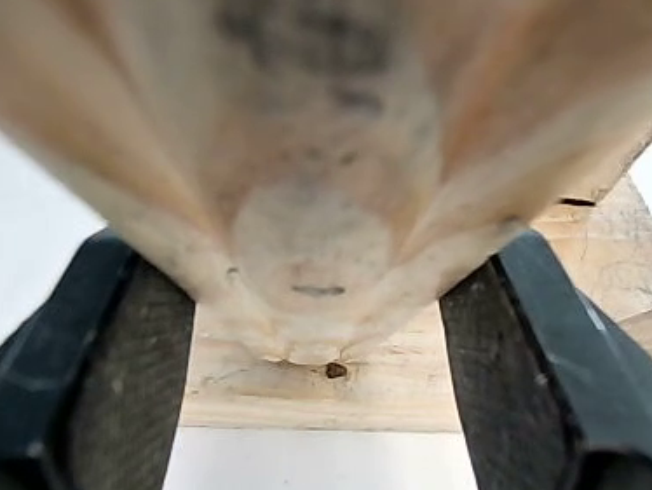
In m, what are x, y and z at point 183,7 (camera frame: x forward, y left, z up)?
(0.039, 0.011, 0.018)

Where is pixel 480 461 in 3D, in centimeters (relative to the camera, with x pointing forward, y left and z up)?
(7.5, -2.1, -2.9)

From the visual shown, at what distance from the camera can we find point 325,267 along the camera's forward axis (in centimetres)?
6.5

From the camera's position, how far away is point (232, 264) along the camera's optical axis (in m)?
0.066

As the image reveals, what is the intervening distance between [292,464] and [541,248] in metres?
0.138

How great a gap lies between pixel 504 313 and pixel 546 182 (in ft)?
0.056

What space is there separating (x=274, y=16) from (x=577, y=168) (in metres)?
0.036

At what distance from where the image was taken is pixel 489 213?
6.1 cm

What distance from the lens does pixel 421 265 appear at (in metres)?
0.069

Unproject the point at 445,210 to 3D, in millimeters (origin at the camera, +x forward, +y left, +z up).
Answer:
(58, -13, 4)

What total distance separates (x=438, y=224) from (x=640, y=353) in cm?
2.7

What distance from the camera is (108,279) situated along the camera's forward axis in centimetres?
6.5

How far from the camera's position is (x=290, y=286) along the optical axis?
70 millimetres

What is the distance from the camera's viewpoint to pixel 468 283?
0.245ft

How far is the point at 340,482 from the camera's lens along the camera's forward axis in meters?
0.183

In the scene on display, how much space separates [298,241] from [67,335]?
0.028 meters

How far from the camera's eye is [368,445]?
18.7 centimetres
